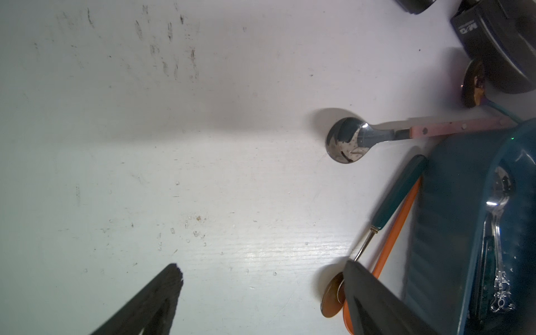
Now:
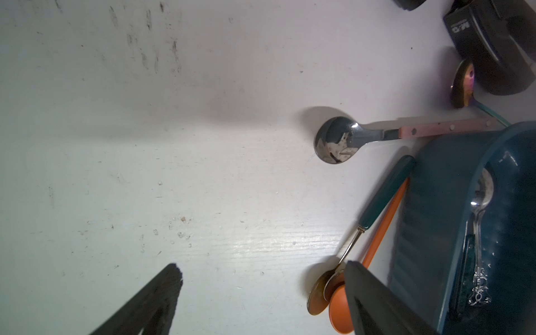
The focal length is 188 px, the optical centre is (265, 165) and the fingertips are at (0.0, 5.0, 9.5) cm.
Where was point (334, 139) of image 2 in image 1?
[345, 138]
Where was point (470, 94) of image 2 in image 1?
[481, 93]
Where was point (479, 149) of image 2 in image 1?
[492, 147]
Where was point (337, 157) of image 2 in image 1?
[348, 157]
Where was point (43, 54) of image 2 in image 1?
[75, 64]
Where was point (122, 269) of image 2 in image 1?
[140, 266]
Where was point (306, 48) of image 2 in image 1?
[316, 53]
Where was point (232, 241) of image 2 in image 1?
[245, 240]
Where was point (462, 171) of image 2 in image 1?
[476, 170]
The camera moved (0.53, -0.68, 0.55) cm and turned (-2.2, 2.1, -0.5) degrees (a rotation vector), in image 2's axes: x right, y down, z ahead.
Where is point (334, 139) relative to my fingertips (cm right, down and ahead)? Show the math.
Same point in image 1: (345, 138)
Lens distortion: small
Without the rotation = (345, 138) rotated by (2.2, -2.1, 0.5) degrees = (338, 132)
Disparity in y = 132 - 139 = -7 px, too small to triangulate
Depth by eye ~ 15.6 cm
Right of the camera = (x - centre x) * depth / focal length = (334 - 265) * 15.6 / 188 = 5.7 cm
Down from the camera = (y - centre y) * depth / focal length = (139 - 165) * 15.6 / 188 = -2.2 cm
Offset = (right, down, depth) - fingertips = (5.7, -2.2, 15.6) - (0.0, 5.0, 9.5) = (5.7, -7.2, 6.1) cm
Between the fingers? no
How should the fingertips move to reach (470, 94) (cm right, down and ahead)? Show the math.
Same point in image 1: (481, 93)
Lens distortion: small
Without the rotation = (481, 93) rotated by (2.2, -2.1, 0.5) degrees = (469, 90)
Disparity in y = 90 - 94 = -4 px, too small to triangulate
Depth by eye ~ 18.8 cm
Right of the camera ~ 20.6 cm
Down from the camera ~ -6.7 cm
Offset = (right, down, depth) - fingertips = (20.6, -6.7, 18.8) - (0.0, 5.0, 9.5) = (20.6, -11.7, 9.3) cm
Between the fingers? no
